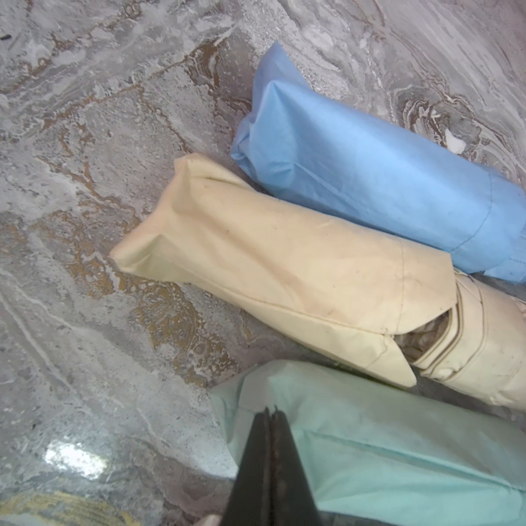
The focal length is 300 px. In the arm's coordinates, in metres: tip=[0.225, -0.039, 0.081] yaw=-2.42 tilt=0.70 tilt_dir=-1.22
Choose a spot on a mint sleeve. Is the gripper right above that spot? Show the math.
Mint sleeve: at (378, 454)
Where the gripper would land: (234, 378)
Gap right in the picture: about 0.050 m
Gap up in the picture: about -0.020 m
Picture right, in the arm's axes = (cos(yaw), sin(yaw)) = (cos(-2.42), sin(-2.42)) = (-0.751, -0.661)
Picture up, in the arm's axes = (-sin(yaw), cos(yaw)) = (0.661, -0.751)
Move = gap right * picture right + gap up * picture up = 0.050 * (-0.751, -0.661) + (-0.020) * (0.661, -0.751) = (-0.051, -0.018) m
New position = tip + move = (0.225, -0.039) + (-0.051, -0.018) = (0.174, -0.057) m
Length of the move = sqrt((-0.051)^2 + (-0.018)^2) = 0.054 m
Lined up (within 0.02 m)? 0.054 >= 0.02, so no
